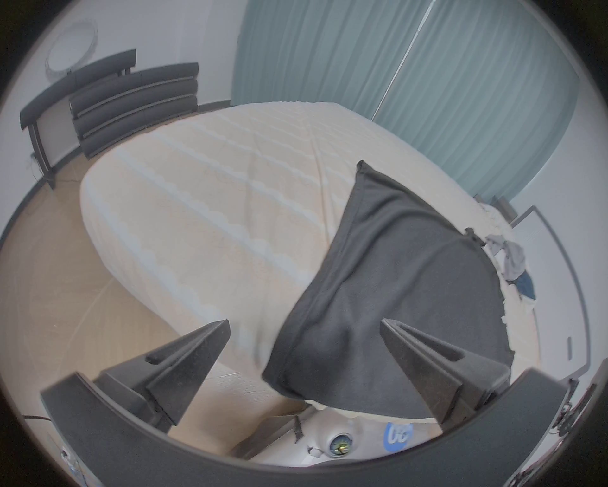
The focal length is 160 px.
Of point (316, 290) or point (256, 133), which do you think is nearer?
point (316, 290)

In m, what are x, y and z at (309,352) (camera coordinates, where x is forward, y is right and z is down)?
(0.120, 0.005, 0.089)

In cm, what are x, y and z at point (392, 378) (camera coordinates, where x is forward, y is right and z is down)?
(12.1, 8.8, 13.4)

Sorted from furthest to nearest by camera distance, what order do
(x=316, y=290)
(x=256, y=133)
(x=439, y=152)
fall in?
(x=439, y=152)
(x=256, y=133)
(x=316, y=290)

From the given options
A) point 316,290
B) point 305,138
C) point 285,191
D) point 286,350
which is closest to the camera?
point 286,350

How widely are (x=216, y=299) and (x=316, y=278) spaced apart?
0.09m

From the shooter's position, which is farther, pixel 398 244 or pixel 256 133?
pixel 256 133

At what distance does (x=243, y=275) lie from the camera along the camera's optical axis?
142 mm

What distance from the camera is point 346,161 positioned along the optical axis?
348 millimetres

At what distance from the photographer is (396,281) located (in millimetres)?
185

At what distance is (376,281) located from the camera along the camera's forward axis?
176mm

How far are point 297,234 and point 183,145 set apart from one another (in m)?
0.26

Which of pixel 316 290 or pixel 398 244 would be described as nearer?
pixel 316 290

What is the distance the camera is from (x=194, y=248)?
140mm

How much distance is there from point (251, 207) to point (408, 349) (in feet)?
0.63

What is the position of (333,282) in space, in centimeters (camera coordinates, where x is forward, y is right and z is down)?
(16.0, 3.0, 3.9)

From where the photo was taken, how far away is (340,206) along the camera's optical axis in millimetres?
241

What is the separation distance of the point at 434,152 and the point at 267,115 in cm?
151.7

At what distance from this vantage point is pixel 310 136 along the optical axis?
14.92 inches

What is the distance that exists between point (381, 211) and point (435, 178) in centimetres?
69.3

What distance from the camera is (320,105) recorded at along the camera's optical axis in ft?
2.50

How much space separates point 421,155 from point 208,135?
4.284 ft

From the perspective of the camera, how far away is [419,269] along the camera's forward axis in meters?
0.21
